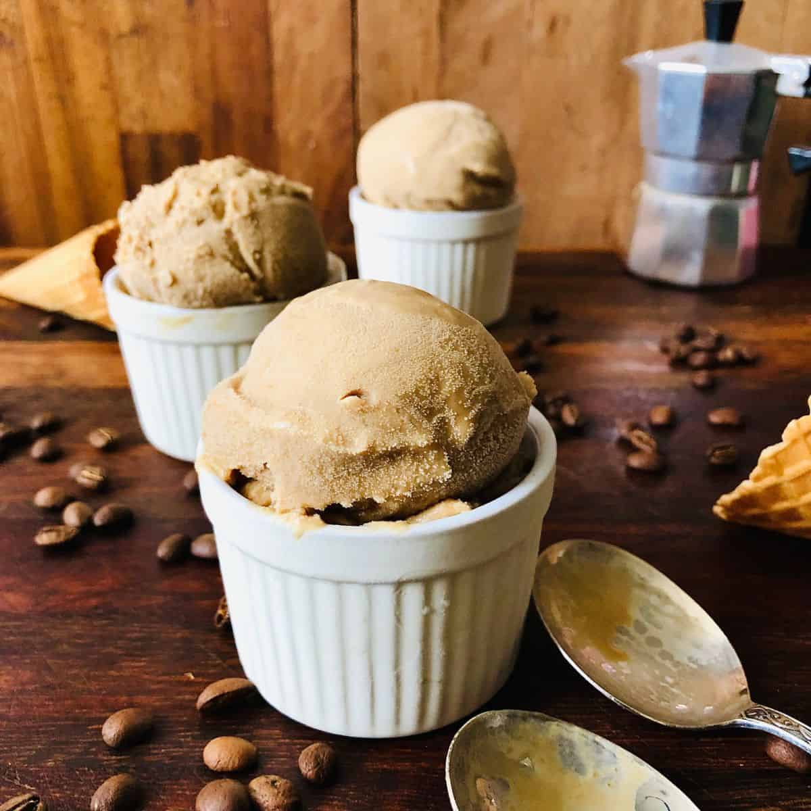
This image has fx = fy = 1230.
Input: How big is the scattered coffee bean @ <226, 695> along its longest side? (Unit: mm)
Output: 12
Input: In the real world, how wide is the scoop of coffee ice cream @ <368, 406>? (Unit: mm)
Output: 63
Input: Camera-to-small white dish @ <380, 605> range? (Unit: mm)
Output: 228
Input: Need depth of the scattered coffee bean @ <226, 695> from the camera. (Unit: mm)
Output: 248
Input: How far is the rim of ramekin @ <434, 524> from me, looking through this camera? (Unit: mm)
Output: 223
